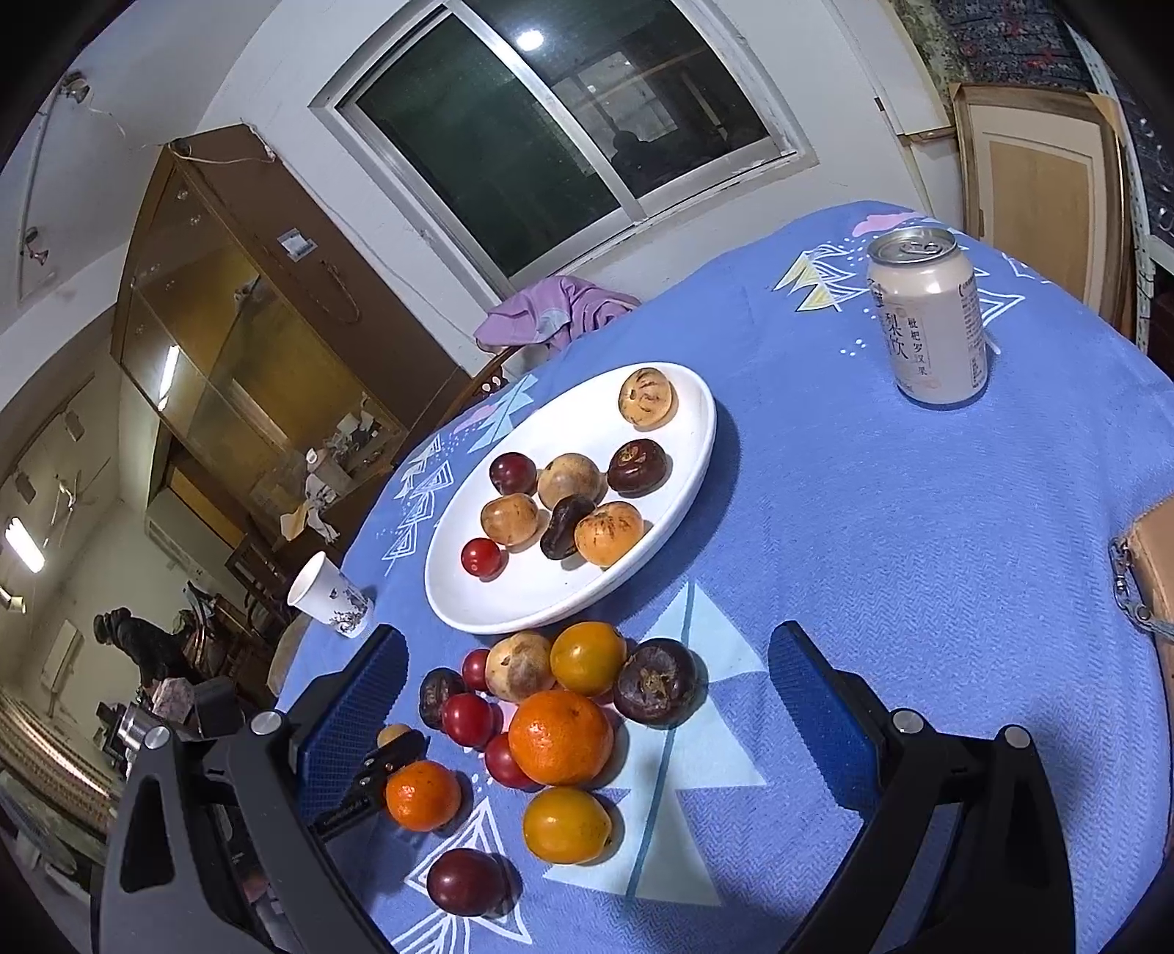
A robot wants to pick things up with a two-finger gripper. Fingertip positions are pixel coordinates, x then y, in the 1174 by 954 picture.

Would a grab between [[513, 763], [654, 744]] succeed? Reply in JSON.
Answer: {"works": true}

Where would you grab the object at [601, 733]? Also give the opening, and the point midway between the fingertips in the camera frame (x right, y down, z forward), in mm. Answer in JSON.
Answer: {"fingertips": [[522, 782], [633, 772]], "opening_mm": 63, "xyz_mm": [-8, 128, 179]}

